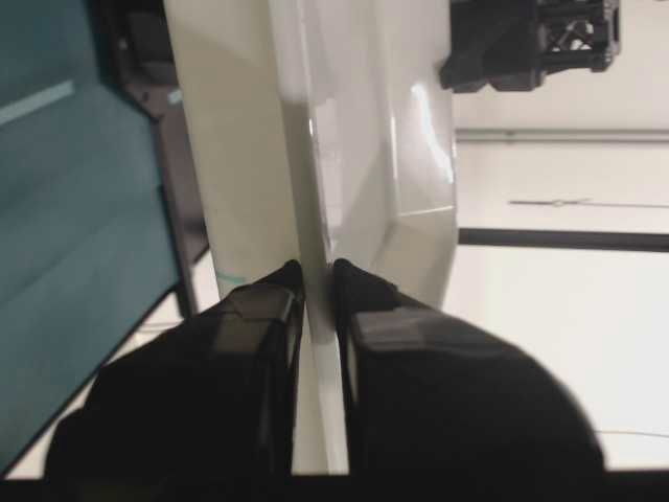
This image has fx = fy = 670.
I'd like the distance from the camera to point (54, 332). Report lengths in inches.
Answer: Depth: 25.5 in.
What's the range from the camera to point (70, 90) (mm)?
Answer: It's roughly 645 mm from the lens.
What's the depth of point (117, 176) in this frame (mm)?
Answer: That's 726 mm.
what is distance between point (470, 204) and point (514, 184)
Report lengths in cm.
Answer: My estimate is 9.9 cm.
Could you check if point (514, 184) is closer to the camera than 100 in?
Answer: Yes.
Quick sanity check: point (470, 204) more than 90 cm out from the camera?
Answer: Yes.
